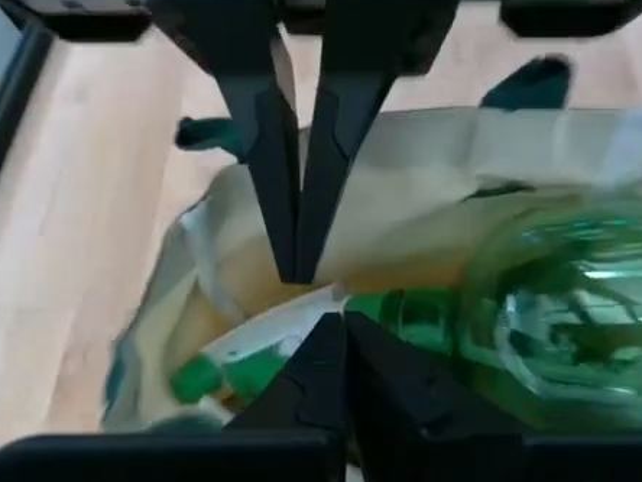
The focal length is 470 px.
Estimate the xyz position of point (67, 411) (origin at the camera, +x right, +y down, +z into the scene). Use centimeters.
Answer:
(-15.7, 10.5, 27.7)

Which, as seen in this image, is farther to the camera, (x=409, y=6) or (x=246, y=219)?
(x=246, y=219)

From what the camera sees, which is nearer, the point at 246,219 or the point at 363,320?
the point at 363,320

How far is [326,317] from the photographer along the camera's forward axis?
10.3 cm

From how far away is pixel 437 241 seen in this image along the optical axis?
0.539ft

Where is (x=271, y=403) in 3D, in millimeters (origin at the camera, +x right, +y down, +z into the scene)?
(-7, 23, 64)

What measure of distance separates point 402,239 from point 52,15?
13.6 centimetres

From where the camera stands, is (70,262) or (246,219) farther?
(70,262)

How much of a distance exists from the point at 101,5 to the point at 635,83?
0.324m

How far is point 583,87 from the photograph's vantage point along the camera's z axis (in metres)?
0.319

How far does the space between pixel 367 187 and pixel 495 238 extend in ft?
0.150

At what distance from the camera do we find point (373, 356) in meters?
0.082

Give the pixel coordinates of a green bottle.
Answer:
(580, 322)

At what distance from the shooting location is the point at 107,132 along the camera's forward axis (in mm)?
381

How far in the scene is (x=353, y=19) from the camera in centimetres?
10.9

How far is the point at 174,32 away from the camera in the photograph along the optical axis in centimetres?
11.6

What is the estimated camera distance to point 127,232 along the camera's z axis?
1.087 feet

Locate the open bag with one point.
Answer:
(190,294)

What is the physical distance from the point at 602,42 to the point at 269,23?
314mm
